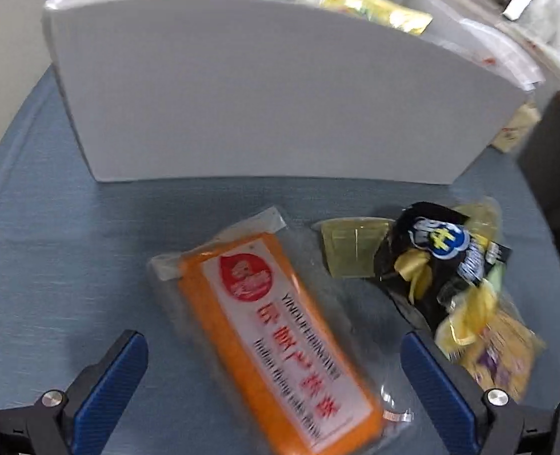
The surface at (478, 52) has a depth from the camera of 18.6 cm.
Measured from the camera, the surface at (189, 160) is 18.0 cm away.
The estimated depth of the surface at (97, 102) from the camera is 12.6 cm.
